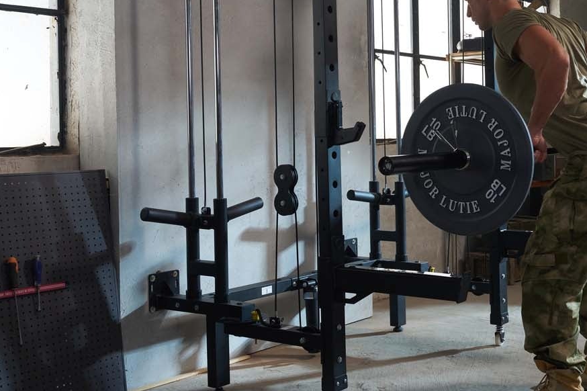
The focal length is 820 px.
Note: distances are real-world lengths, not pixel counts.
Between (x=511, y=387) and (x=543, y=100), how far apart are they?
1.19 meters

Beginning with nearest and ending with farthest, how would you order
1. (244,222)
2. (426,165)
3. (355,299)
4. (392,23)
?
(426,165) < (355,299) < (244,222) < (392,23)

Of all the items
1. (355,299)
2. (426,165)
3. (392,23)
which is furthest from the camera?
(392,23)

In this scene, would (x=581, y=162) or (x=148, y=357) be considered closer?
(x=581, y=162)

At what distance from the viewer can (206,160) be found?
361 cm

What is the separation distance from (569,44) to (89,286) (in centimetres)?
196

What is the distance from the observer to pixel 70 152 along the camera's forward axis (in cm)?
343

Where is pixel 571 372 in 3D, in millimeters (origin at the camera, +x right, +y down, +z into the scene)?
(934, 595, 2696)

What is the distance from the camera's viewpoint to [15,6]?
130 inches

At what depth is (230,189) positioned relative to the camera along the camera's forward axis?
12.1 feet

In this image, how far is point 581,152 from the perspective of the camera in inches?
105

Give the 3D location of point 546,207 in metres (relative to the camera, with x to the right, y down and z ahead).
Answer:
(0.87, 0.04, 2.74)

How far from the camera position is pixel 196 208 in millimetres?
3211

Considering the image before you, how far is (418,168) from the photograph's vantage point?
2.62 m

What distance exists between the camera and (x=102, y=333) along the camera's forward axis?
10.5ft

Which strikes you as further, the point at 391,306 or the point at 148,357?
the point at 391,306

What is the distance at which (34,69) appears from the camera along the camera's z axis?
3.38 metres

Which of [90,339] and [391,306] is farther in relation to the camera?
[391,306]

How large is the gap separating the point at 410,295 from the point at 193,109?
131 centimetres

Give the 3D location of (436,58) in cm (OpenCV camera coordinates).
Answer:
(98, -94, 549)

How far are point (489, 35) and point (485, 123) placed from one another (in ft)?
4.49

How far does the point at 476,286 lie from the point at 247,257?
1.03m

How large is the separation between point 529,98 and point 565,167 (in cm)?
28
